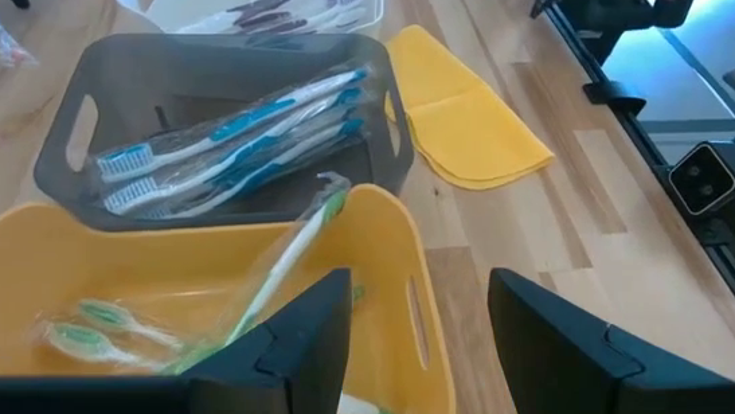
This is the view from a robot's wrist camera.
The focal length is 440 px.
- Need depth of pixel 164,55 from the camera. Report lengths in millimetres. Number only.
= 314
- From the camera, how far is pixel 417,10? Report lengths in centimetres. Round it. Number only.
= 49
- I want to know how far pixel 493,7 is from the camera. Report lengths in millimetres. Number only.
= 512
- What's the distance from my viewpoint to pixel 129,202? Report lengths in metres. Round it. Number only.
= 0.25
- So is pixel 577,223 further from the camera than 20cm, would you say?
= yep
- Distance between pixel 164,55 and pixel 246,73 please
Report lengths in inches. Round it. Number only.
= 2
